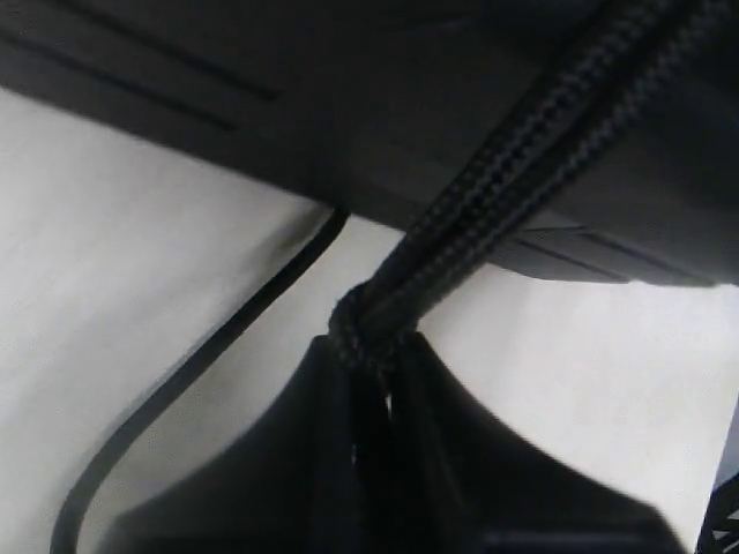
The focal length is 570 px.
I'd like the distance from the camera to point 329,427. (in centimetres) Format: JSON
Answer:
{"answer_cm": 7.9}
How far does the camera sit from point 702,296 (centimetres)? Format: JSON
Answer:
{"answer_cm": 37.7}
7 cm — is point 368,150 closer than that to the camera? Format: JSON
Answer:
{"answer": false}
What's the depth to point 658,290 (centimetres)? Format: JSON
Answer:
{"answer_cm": 35.8}
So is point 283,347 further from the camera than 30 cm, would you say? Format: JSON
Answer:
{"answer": false}
